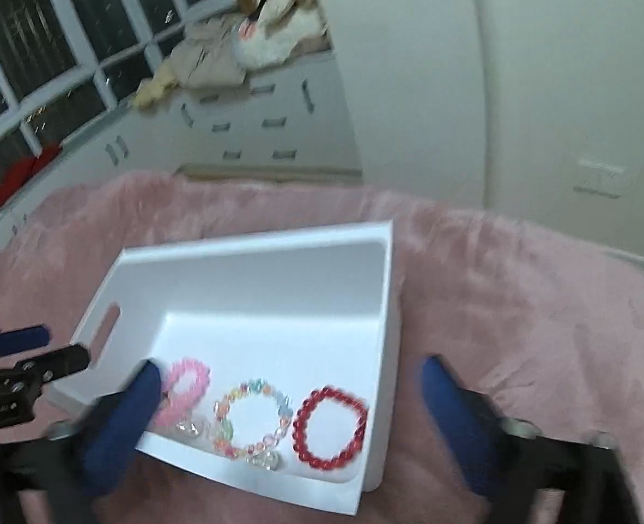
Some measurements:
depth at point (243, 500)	210 millimeters
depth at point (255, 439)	249 millimeters
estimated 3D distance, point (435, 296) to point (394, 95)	672 millimeters
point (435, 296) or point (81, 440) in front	point (81, 440)
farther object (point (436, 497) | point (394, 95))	point (394, 95)
